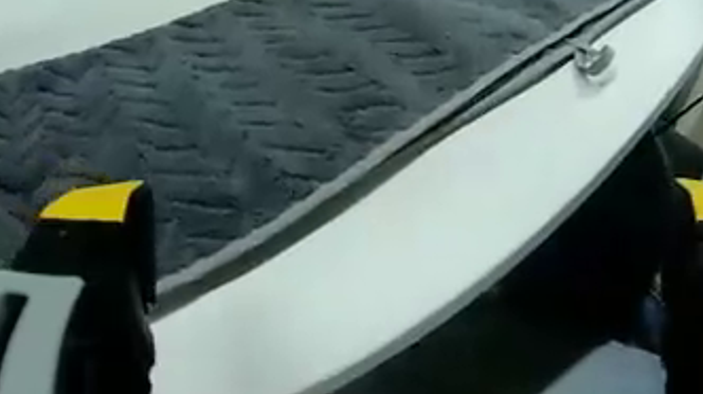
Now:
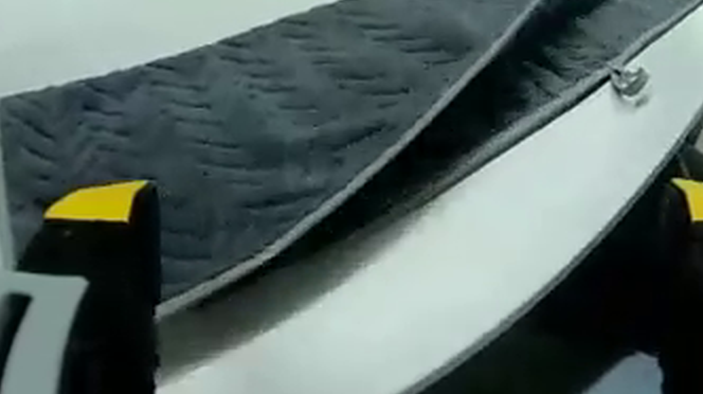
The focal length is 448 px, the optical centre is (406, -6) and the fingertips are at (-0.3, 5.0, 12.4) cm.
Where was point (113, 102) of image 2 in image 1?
[67, 83]
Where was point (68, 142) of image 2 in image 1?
[20, 122]
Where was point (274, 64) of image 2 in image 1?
[224, 43]
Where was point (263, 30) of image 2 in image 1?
[216, 9]
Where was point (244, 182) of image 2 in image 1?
[182, 162]
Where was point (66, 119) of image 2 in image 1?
[21, 100]
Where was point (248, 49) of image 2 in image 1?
[202, 29]
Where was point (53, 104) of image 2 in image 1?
[12, 86]
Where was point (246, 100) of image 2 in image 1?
[190, 80]
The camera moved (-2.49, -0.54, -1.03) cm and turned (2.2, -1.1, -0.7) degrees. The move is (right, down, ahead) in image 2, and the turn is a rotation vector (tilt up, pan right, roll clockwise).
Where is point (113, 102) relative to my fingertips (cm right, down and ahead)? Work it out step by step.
In image 1: (67, 83)
Lens distortion: too large to triangulate
Depth ~ 21.7 cm
Right of the camera ~ -17.3 cm
Down from the camera ~ 6.4 cm
Offset = (right, down, depth) - fingertips = (-17.3, 6.4, 21.7) - (-0.3, 5.0, 12.4) = (-17.0, 1.4, 9.3) cm
Is that point where the fingertips would close? no
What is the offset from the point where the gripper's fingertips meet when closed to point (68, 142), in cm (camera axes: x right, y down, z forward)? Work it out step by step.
In image 1: (20, 122)
Lens distortion: too large to triangulate
Depth ~ 17.9 cm
Right of the camera ~ -18.1 cm
Down from the camera ~ 8.0 cm
Offset = (right, down, depth) - fingertips = (-18.1, 8.0, 17.9) - (-0.3, 5.0, 12.4) = (-17.8, 3.0, 5.5) cm
Is that point where the fingertips would close? no
